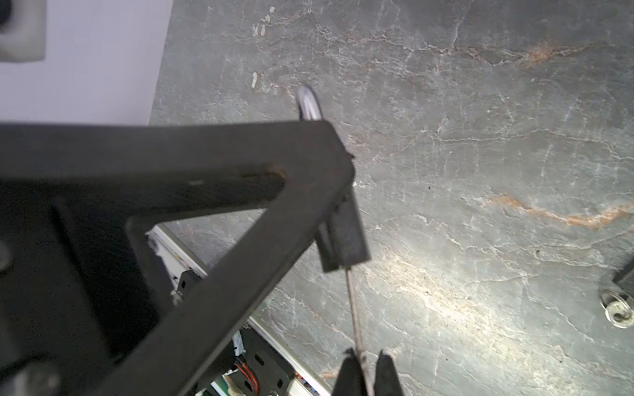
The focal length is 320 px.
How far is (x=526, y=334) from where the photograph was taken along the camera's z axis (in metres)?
0.220

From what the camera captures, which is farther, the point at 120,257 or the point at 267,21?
the point at 267,21

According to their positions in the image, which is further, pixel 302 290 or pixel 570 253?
pixel 302 290

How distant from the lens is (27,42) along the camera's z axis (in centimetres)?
11.1

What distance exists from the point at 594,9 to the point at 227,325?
0.268m

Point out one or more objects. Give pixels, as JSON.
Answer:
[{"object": "key", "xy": [355, 313]}]

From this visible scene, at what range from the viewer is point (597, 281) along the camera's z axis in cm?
19.1

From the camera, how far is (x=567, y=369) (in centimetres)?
20.6

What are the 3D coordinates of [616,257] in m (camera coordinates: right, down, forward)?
(0.201, 0.038, 0.183)

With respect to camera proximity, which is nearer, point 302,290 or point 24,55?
point 24,55

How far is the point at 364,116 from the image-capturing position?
11.16 inches

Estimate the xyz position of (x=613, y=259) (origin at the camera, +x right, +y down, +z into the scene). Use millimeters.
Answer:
(200, 39, 184)

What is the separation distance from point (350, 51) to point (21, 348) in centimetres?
28.4

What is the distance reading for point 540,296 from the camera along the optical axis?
21.2 cm

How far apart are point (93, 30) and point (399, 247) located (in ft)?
1.423

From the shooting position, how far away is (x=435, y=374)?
265 mm

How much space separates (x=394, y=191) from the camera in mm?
272

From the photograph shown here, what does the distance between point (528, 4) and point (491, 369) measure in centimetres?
26.1
